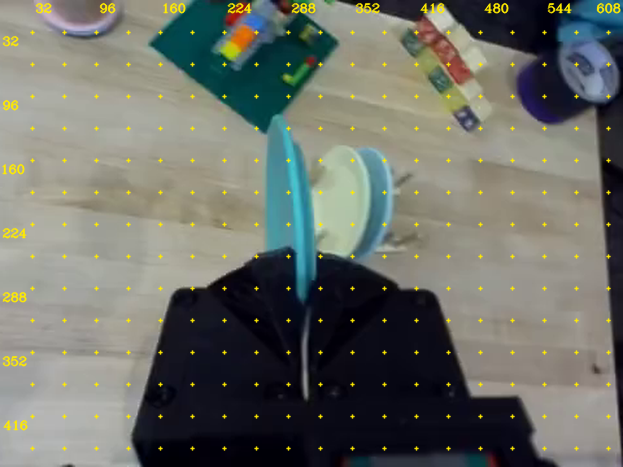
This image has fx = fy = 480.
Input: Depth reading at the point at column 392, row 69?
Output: 60.4 cm
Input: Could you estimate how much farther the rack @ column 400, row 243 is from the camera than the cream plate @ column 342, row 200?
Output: 8.9 cm
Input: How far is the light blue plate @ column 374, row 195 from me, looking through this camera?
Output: 43.6 cm
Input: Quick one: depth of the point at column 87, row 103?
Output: 48.0 cm
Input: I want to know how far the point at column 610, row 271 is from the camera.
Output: 185.1 cm
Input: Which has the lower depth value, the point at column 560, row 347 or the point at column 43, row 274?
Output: The point at column 43, row 274
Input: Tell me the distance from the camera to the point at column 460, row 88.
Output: 59.0 cm
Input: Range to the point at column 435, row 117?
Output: 60.8 cm
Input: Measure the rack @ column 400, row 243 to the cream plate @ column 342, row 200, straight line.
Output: 12.2 cm
